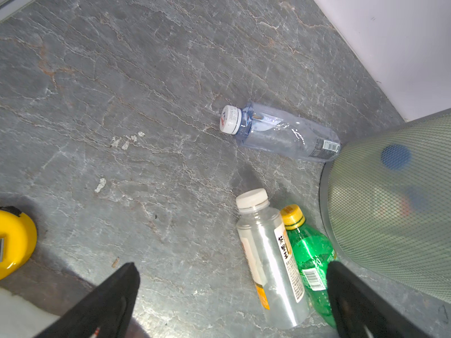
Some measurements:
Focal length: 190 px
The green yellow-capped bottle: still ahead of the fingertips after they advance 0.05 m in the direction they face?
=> Yep
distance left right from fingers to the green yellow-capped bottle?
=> 0.110 m to the right
